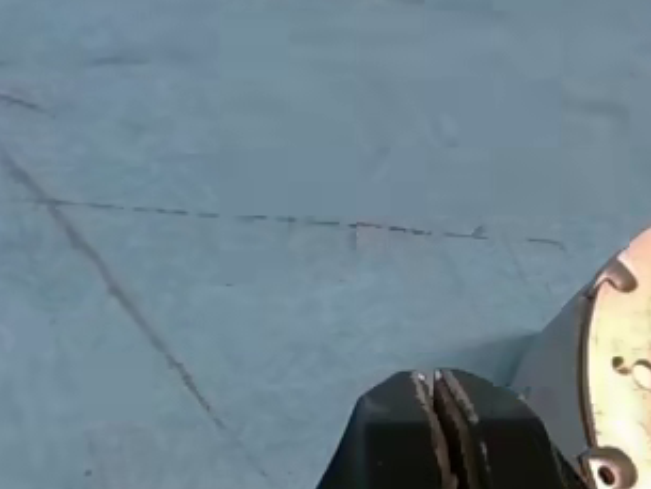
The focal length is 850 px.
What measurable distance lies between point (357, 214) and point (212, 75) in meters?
0.048

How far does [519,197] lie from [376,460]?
143 millimetres

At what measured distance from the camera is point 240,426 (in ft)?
0.464

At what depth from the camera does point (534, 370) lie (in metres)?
0.141

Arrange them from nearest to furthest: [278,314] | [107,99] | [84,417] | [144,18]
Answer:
[84,417] < [278,314] < [107,99] < [144,18]

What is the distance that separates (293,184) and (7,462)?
0.276 feet

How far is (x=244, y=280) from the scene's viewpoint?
16.2 centimetres

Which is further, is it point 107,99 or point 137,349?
point 107,99

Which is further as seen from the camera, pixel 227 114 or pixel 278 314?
pixel 227 114

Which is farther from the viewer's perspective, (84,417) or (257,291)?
(257,291)

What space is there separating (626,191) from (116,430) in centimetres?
15.2

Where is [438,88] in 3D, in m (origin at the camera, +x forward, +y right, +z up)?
(0.223, 0.030, 0.040)

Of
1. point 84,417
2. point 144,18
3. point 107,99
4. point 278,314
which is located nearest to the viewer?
point 84,417

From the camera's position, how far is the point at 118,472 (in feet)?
0.424

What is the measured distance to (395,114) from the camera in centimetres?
21.0

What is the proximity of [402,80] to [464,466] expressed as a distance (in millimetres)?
159

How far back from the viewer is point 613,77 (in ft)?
0.848

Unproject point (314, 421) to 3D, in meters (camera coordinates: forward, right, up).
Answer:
(0.147, -0.002, -0.032)

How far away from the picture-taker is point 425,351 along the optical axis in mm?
165

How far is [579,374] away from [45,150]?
10.8 cm

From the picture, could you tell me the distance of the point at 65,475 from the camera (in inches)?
4.97

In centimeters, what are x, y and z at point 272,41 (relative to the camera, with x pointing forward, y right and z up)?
(21.2, -1.3, 4.9)

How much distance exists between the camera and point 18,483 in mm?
123
